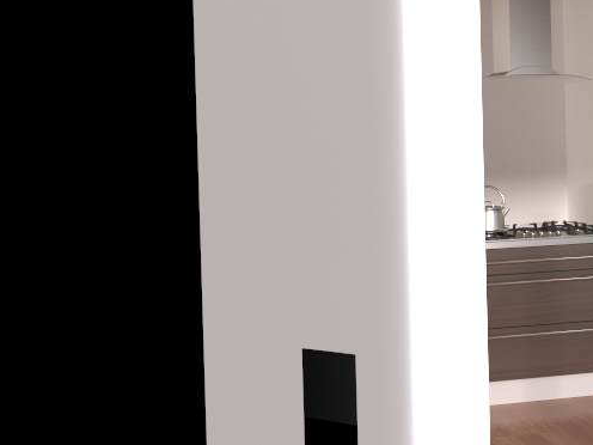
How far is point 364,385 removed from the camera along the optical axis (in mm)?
2066

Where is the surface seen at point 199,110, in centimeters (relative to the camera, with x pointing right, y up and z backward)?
(-18, 21, -196)

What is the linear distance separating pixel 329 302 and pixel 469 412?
0.38m

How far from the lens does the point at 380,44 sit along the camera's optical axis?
6.61 ft

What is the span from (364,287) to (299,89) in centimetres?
40

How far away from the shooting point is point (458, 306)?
83.3 inches

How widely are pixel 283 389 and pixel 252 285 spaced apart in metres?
0.21

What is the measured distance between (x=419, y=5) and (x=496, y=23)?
4.09m

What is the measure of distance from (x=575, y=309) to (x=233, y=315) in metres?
4.18

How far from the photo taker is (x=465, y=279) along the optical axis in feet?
6.96

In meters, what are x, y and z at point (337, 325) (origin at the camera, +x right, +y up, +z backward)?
(0.08, -0.20, -2.05)

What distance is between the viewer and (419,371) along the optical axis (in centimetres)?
209

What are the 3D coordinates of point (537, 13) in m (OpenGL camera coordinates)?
(1.34, 1.16, -5.80)

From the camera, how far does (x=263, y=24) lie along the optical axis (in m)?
1.97

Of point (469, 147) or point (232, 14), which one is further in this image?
point (469, 147)

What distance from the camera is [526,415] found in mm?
5636

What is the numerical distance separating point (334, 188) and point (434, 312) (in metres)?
0.32

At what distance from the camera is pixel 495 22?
235 inches

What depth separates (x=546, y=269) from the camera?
578 cm
